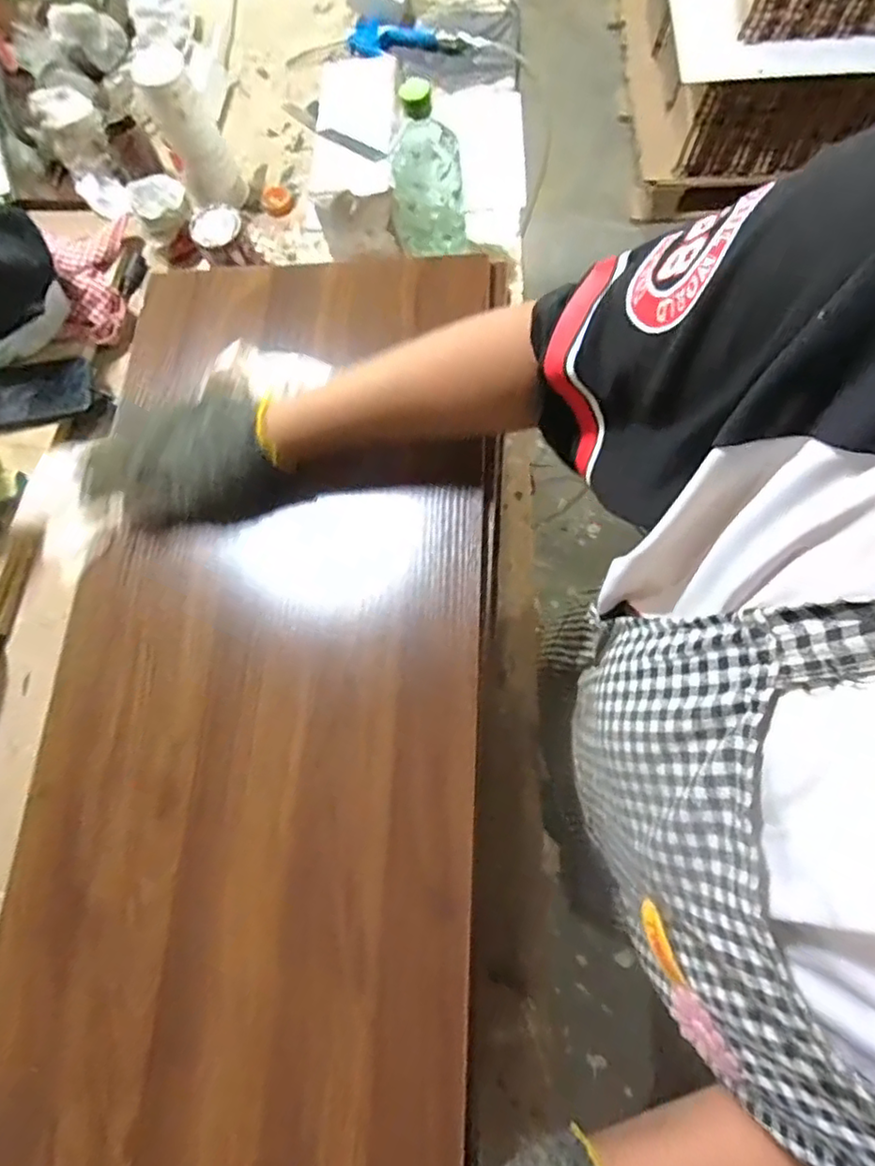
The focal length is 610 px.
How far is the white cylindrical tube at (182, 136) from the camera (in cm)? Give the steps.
Edges: (152, 43), (237, 209)
Real size ≈ 23.4 cm
Apparent size = √((237 − 152)² + (209 − 43)²) = 186 px
Distance = focal length × real size ÷ apparent size = 610 × 23.4 ÷ 186 = 76.7 cm
